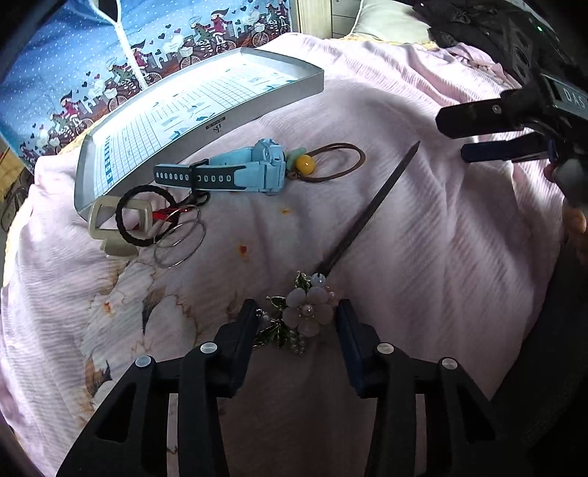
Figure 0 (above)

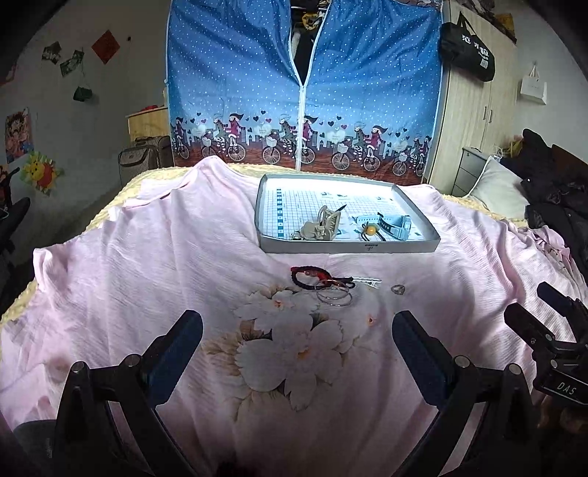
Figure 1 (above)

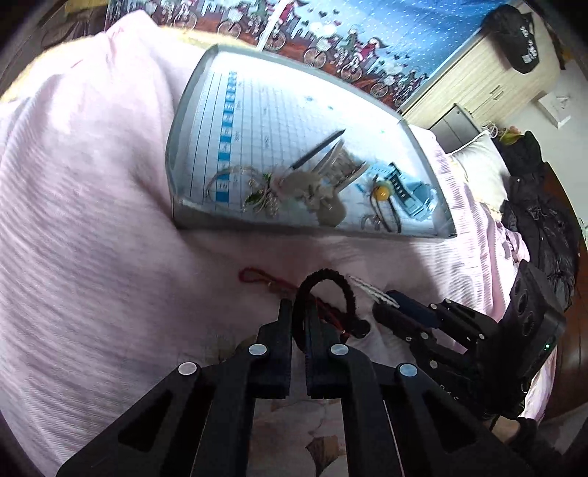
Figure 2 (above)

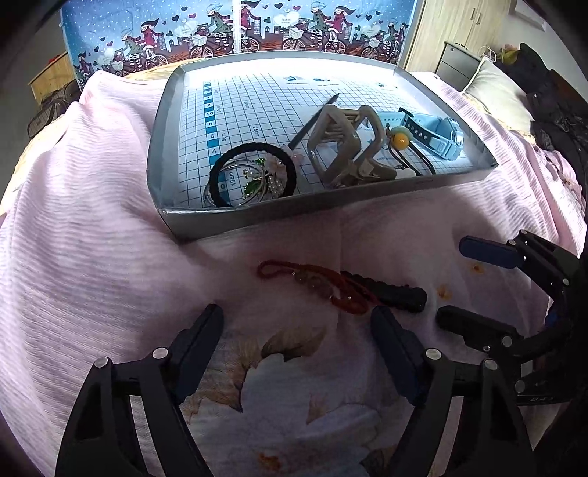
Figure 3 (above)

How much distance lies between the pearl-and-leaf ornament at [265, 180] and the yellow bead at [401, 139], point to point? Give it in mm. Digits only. 140
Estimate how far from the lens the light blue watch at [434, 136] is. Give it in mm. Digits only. 179
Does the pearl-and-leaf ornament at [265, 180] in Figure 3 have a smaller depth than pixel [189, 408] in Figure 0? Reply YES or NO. NO
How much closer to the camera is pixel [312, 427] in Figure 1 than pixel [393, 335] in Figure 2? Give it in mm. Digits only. 29
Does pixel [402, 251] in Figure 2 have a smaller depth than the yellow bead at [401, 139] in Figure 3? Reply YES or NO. NO
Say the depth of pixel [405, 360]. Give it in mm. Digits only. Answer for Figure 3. 69
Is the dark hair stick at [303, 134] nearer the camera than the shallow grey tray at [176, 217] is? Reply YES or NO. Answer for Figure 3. NO
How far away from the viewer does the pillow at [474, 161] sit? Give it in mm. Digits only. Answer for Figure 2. 651
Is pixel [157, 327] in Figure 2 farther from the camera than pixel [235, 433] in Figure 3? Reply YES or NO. YES
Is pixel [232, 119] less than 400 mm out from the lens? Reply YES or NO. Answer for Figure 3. YES
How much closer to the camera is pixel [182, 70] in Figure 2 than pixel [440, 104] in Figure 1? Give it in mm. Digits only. 726
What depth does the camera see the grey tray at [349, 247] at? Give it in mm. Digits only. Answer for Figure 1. 354
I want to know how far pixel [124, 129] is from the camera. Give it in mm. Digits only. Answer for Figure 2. 121
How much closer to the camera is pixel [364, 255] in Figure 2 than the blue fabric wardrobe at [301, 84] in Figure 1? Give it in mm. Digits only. 684
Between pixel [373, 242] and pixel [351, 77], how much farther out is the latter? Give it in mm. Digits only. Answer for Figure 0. 127
